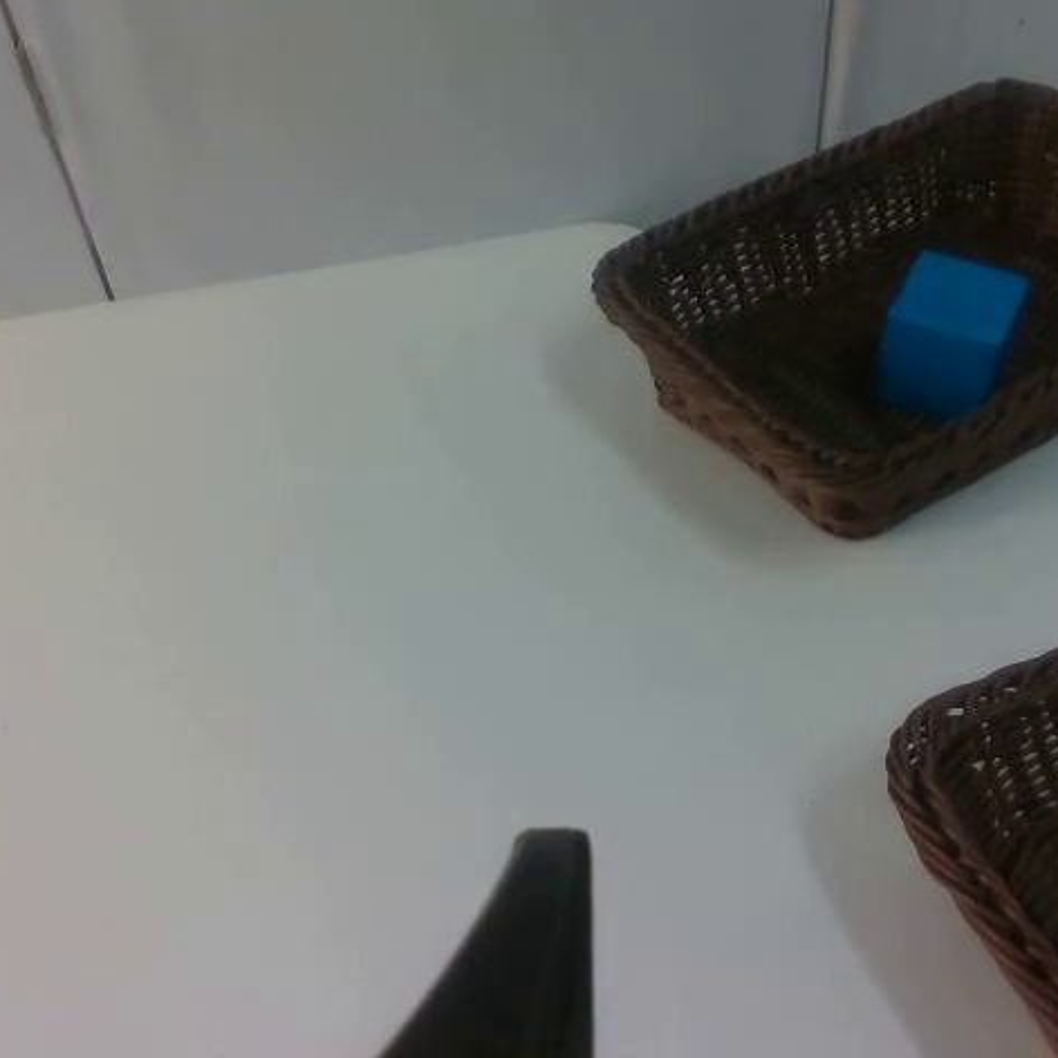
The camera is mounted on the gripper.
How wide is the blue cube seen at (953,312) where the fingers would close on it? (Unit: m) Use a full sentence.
The width across the blue cube seen at (953,312) works out to 0.052 metres.
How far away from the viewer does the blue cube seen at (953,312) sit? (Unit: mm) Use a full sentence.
Relative to the camera, the blue cube seen at (953,312) sits at a depth of 596 millimetres.
